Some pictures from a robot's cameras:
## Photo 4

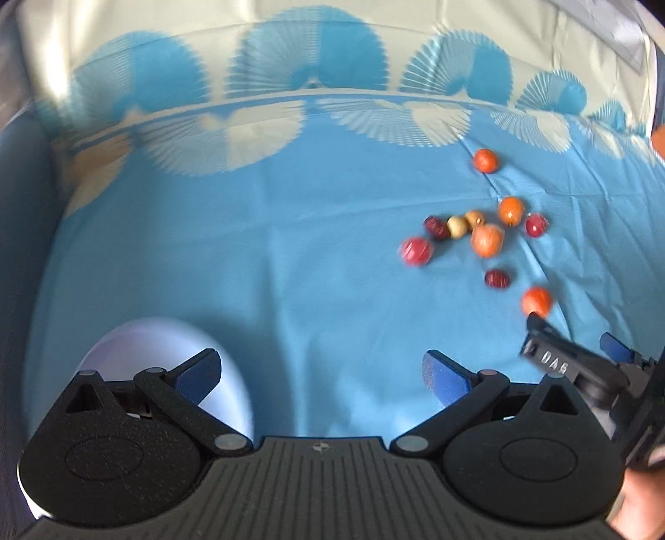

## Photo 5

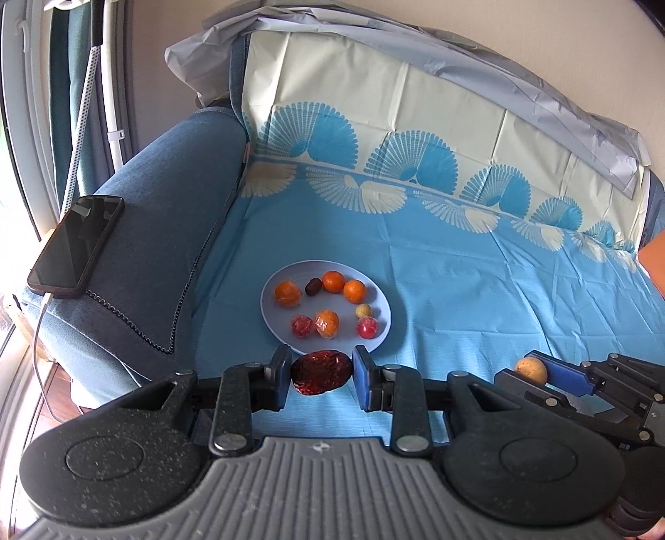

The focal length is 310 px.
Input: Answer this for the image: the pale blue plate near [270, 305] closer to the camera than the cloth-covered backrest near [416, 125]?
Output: Yes
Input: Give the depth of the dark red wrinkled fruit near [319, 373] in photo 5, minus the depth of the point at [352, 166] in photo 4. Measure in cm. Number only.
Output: -24.6
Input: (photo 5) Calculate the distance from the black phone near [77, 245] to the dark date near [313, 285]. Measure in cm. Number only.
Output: 34.2
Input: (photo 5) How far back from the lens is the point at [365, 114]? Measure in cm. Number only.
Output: 68.9
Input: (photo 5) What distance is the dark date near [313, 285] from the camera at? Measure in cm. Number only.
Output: 48.4
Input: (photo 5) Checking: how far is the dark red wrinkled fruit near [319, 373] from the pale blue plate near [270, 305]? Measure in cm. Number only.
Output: 31.4
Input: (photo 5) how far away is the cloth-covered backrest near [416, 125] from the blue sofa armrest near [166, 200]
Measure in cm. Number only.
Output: 62.7
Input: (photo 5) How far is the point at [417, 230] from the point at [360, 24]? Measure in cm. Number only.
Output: 54.0
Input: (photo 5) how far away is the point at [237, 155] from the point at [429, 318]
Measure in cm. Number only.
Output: 52.4
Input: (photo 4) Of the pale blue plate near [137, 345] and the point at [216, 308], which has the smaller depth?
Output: pale blue plate near [137, 345]
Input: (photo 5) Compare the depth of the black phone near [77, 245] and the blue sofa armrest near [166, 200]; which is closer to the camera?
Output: black phone
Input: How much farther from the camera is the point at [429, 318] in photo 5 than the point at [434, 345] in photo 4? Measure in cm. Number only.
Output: 22.7
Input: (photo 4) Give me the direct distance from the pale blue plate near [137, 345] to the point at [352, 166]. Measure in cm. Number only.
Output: 32.3
